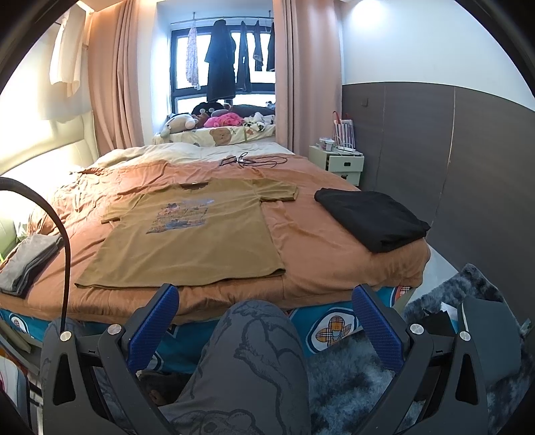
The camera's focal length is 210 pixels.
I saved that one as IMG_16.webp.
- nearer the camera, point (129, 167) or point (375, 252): Point (375, 252)
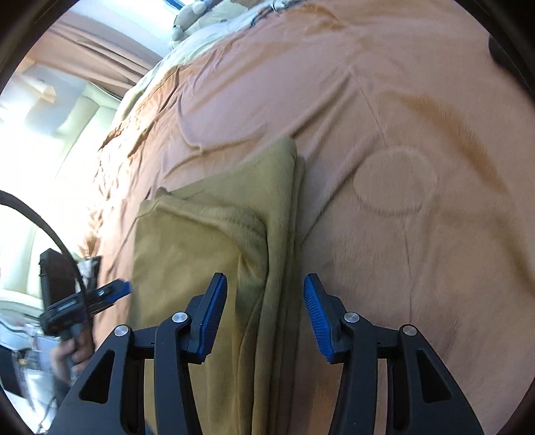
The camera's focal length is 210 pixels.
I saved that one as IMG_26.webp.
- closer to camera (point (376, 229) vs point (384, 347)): Point (384, 347)
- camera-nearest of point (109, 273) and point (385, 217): Point (385, 217)
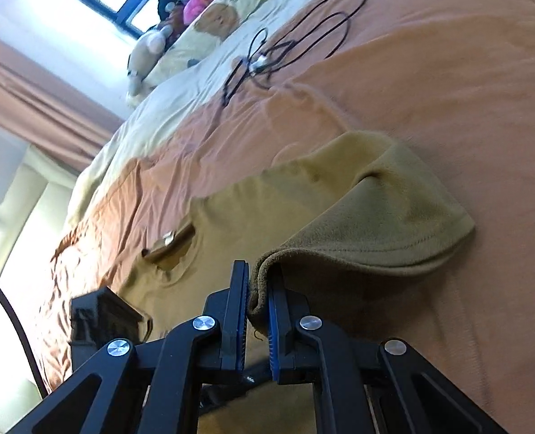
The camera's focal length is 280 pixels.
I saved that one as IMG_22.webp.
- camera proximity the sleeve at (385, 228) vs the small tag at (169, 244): The sleeve
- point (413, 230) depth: 15.1 cm
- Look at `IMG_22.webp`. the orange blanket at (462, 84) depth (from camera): 19.2 cm
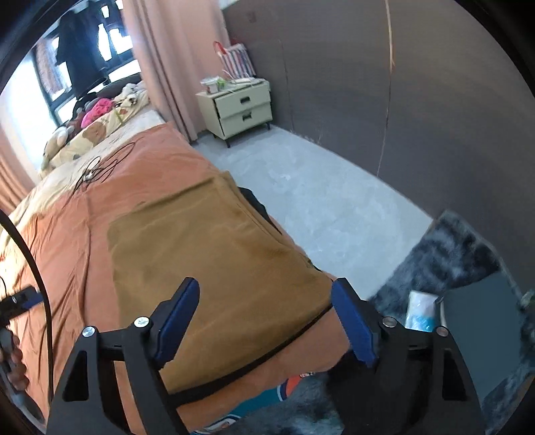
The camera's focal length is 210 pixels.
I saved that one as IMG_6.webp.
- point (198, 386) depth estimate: 19.3 cm
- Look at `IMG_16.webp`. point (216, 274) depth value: 33.3 cm
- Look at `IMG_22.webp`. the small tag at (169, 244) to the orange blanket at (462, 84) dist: 36.4 cm
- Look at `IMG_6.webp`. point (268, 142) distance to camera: 149.2 cm
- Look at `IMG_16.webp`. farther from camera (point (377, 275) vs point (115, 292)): Point (377, 275)
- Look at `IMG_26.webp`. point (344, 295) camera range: 12.6 cm
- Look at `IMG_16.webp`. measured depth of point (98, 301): 27.8 cm
